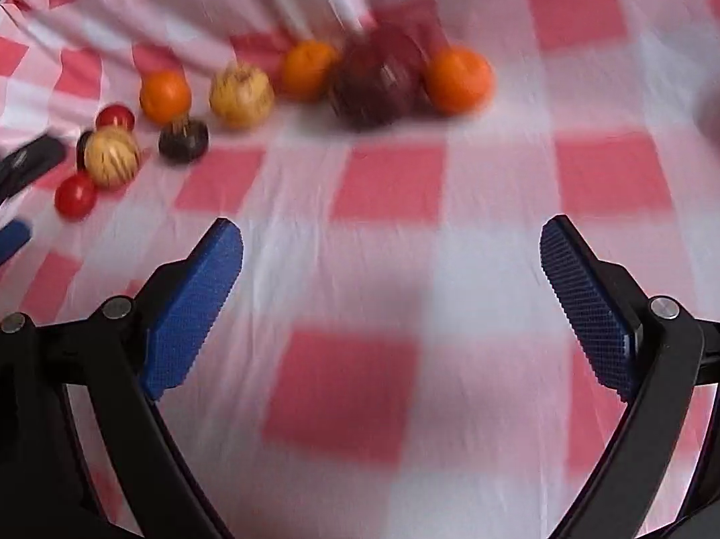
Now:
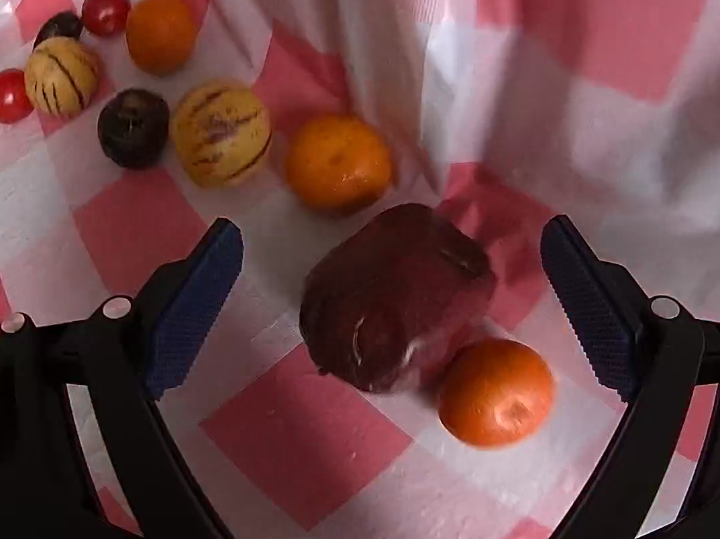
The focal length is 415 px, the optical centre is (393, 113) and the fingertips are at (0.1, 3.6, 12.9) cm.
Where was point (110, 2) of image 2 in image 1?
[116, 109]
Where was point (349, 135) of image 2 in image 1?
[305, 48]
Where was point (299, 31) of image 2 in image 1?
[251, 30]
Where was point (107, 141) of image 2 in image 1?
[177, 152]
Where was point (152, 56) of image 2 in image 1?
[171, 107]
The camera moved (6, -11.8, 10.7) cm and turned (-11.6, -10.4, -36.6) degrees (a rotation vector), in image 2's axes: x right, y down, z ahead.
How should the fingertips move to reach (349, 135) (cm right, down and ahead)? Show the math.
Match in image 1: (305, 48)
Lens distortion: small
Without the rotation = (305, 48) rotated by (11.6, 10.4, 36.6) degrees = (459, -54)
Parallax in y = -54 - 135 = -189 px
Pixels from centre = -54 - 113 = -167 px
Depth = (focal length * move down - pixels from centre * move ahead) / parallax = (415 * (-11.8) - (-167) * 10.7) / (-189) = (-4897 - (-1786.9)) / (-189) = -3110.1 / (-189) = 16.5 cm
Right of the camera = (x - centre x) * depth / focal length = (349 - 393) * 16.5 / 415 = -1.7 cm
Down from the camera = (y - centre y) * depth / focal length = (135 - 113) * 16.5 / 415 = 0.9 cm
Offset = (right, down, depth) - fingertips = (-1.7, 0.9, 16.5) - (0.1, 3.6, 12.9) = (-1.8, -2.7, 3.6) cm
Between the fingers? no
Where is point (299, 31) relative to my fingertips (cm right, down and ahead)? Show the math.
Match in image 1: (251, 30)
Lens distortion: too large to triangulate
Estimated depth: about 17.5 cm
Right of the camera: about -4.1 cm
Down from the camera: about -3.6 cm
Offset = (right, down, depth) - fingertips = (-4.1, -3.6, 17.5) - (0.1, 3.6, 12.9) = (-4.2, -7.2, 4.6) cm
Between the fingers? no
